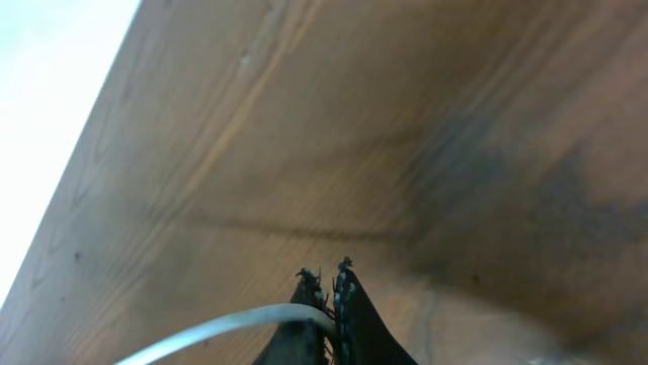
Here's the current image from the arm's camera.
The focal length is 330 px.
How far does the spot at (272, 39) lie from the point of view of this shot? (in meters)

0.257

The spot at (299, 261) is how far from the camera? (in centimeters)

20.4

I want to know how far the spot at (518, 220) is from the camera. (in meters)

0.135

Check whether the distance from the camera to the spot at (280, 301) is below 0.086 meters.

No.

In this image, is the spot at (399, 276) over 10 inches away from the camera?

No.

